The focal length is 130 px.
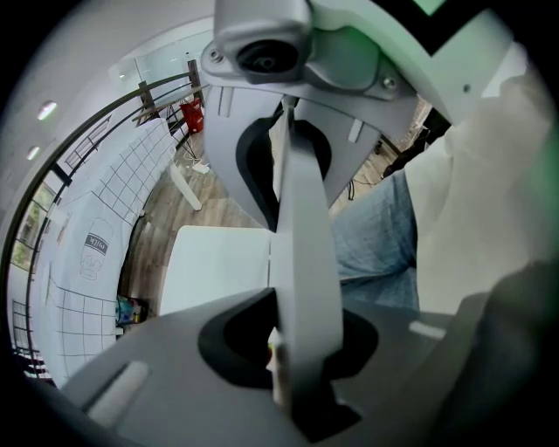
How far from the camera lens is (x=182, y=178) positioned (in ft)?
2.345

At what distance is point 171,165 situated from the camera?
589mm

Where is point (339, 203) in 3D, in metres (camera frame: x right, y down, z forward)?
(0.490, -0.165, 1.092)

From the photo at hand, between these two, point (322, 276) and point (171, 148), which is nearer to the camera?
point (322, 276)

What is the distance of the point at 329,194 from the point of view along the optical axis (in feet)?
0.276

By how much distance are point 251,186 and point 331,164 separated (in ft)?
0.163

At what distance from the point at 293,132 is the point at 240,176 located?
2.52 inches

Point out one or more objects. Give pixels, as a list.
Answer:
- seat [218, 265]

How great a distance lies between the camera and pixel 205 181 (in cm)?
114.2

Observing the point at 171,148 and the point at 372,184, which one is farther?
the point at 372,184

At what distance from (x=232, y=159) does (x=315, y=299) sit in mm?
82

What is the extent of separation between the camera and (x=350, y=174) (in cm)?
7.1

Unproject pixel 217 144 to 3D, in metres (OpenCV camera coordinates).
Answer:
(-0.036, -0.043, 0.062)

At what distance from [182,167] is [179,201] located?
54.5 centimetres

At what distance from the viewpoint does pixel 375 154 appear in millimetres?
1595

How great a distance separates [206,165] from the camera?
1229 mm

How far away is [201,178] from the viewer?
3.788 feet

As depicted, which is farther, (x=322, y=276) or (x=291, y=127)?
(x=291, y=127)
